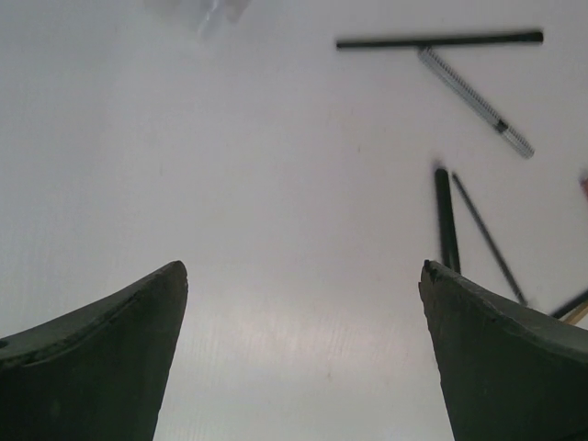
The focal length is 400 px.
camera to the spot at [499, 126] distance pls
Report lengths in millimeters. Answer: 318 millimeters from the camera.
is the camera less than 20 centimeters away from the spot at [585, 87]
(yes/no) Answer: no
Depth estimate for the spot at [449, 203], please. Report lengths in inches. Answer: Estimated at 12.5 inches.
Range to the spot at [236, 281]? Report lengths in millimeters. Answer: The camera is 305 millimeters from the spot at [236, 281].
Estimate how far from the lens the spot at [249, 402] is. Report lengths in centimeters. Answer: Approximately 32.5 centimeters.
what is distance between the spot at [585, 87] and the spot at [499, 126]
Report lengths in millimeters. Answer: Estimated: 95 millimeters.
